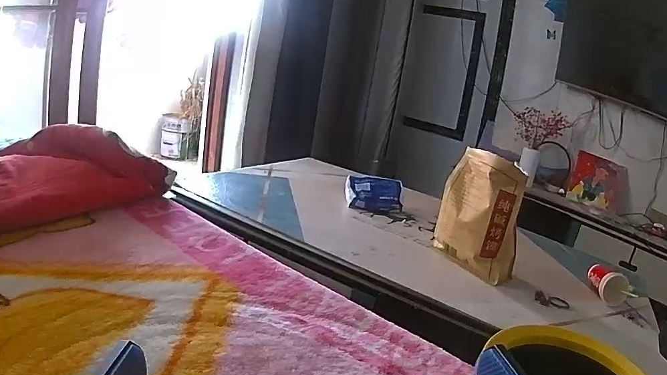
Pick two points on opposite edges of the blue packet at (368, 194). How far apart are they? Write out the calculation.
Real size ~ 16.4 cm
Endpoints: (344, 192), (402, 197)
Size in pixels = sqrt((402 - 344)**2 + (197 - 192)**2) = 58 px
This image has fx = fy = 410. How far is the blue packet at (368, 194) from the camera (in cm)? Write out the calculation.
Distance from the camera = focal length * real size / size in pixels = 410 * 16.4 / 58 = 115.9 cm
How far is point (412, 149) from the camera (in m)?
2.522
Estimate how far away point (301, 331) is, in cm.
34.4
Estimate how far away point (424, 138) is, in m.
2.460
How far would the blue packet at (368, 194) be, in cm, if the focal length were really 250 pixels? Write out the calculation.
Distance from the camera = focal length * real size / size in pixels = 250 * 16.4 / 58 = 70.7 cm
